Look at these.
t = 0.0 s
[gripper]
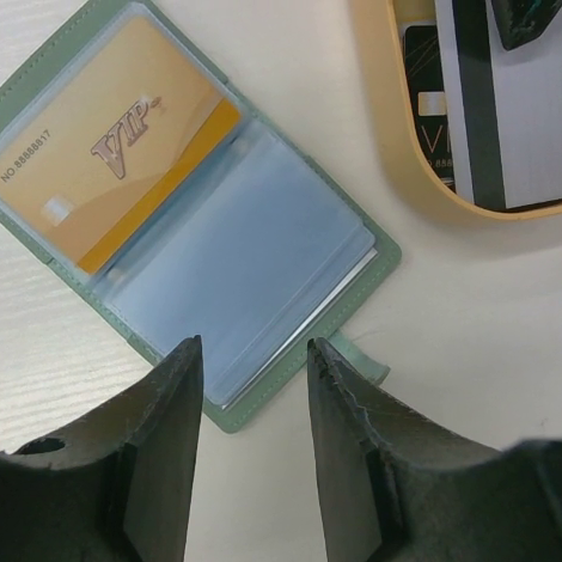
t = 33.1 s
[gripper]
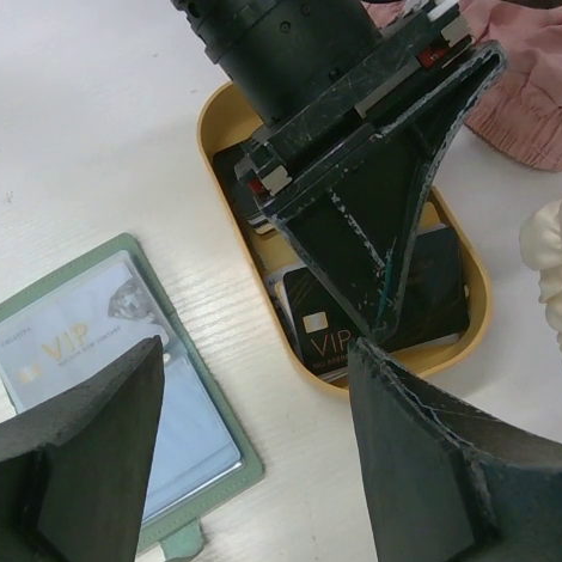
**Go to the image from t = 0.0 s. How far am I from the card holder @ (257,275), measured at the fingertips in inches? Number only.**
2

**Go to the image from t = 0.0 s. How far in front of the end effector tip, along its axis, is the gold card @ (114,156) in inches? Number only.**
3

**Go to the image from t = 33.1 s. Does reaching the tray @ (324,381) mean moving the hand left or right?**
right

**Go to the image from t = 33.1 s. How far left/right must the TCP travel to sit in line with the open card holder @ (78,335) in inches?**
left by 4

